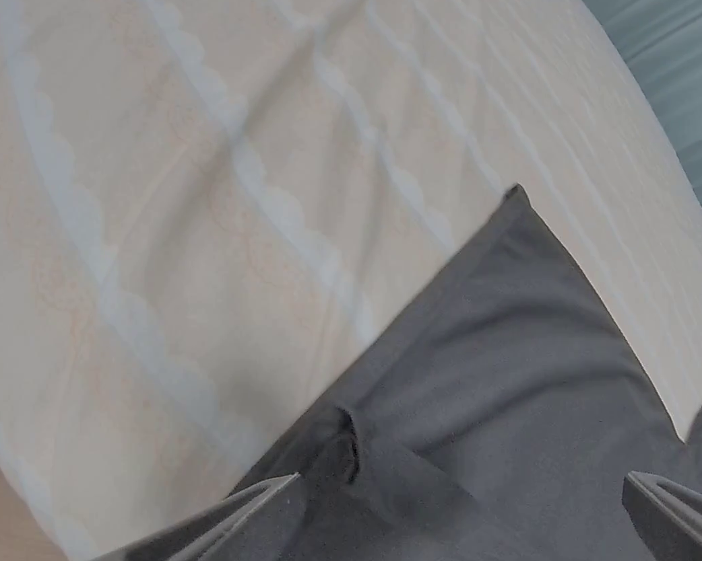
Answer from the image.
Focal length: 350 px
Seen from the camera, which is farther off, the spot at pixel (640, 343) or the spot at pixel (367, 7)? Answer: the spot at pixel (640, 343)
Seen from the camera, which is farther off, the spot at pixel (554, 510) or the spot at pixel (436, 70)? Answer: the spot at pixel (436, 70)
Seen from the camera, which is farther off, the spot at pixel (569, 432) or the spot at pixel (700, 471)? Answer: the spot at pixel (700, 471)
